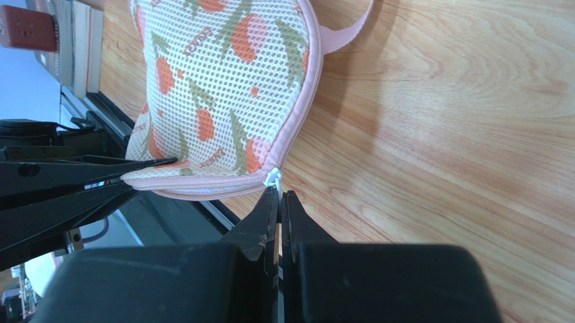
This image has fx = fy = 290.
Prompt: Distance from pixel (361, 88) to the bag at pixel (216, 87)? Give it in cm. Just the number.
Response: 8.9

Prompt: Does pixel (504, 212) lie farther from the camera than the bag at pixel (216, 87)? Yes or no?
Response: no

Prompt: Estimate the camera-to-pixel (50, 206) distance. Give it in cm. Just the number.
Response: 16.3

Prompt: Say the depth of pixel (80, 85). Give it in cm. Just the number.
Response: 47.2

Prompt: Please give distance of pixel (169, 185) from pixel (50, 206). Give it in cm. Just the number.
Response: 6.7

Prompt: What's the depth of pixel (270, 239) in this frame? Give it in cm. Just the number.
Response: 8.0

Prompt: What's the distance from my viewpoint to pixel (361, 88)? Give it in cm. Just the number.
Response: 18.0

